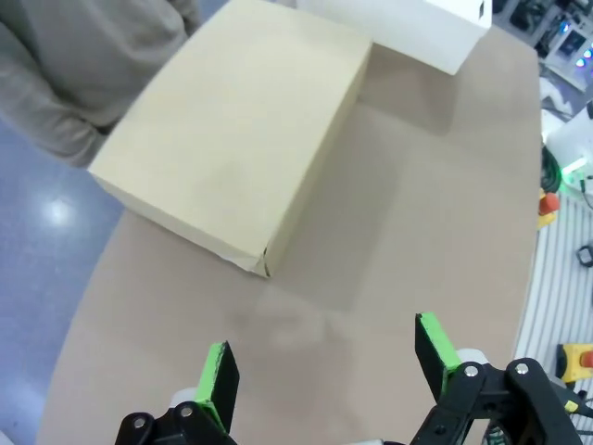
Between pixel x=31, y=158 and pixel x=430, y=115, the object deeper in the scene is pixel x=31, y=158.
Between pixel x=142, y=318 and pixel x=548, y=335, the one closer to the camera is pixel x=142, y=318.
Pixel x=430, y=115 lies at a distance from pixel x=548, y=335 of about 50.4 cm.
